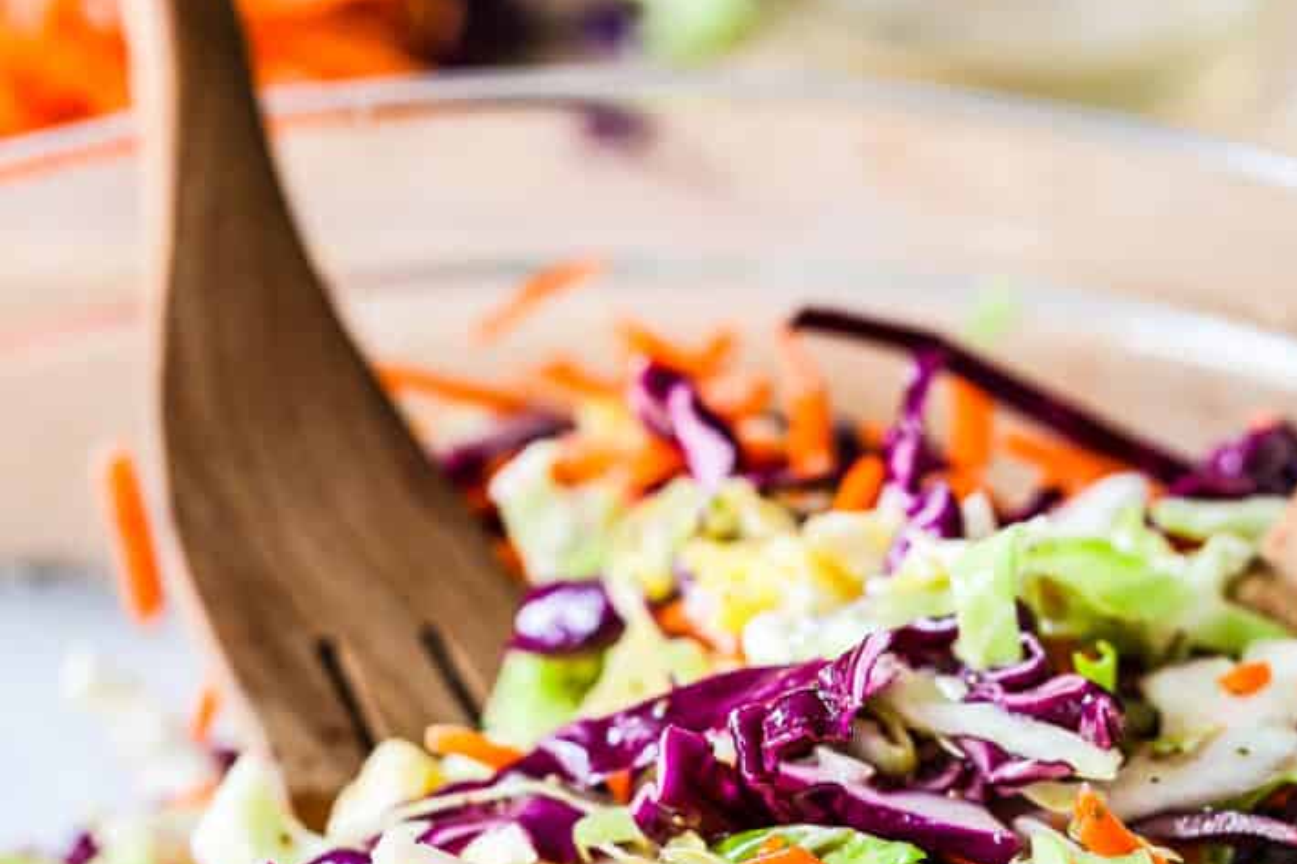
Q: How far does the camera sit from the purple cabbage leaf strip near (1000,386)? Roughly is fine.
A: 699 millimeters
